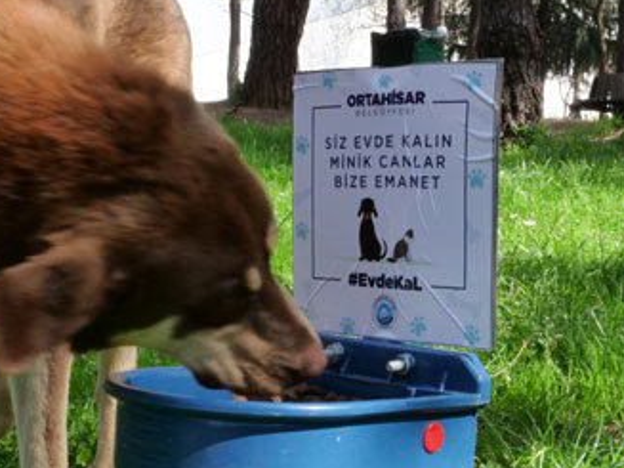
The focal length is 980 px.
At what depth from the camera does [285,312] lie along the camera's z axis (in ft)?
7.47

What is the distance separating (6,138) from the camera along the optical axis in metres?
1.95

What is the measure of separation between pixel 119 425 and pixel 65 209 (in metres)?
0.64

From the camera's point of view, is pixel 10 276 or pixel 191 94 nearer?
pixel 10 276

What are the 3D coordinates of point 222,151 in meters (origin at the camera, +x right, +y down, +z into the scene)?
(-0.19, -0.17, 2.12)

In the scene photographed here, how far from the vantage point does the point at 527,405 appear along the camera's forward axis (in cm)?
334

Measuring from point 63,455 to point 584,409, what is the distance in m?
1.70

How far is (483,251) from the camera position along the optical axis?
2.67m

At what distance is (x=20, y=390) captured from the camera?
265cm

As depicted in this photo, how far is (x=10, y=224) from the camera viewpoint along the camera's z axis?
77.3 inches

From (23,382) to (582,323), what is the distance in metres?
2.13

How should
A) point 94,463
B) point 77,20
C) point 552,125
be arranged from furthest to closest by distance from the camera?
point 552,125 > point 94,463 > point 77,20

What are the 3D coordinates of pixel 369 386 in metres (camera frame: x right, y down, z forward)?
(0.17, 0.45, 2.83)

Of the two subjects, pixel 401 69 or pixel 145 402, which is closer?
pixel 145 402

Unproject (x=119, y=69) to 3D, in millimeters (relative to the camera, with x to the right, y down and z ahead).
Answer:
(-396, -338, 2099)

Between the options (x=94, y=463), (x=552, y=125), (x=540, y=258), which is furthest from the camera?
(x=552, y=125)

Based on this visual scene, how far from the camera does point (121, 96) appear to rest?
6.64 feet

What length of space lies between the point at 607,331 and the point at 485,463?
3.08 feet

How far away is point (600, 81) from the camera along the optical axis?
17122mm

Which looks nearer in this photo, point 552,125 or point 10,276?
point 10,276

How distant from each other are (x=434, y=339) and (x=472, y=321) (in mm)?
145

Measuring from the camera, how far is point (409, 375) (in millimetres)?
2737

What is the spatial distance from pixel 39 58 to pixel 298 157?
1.22 metres
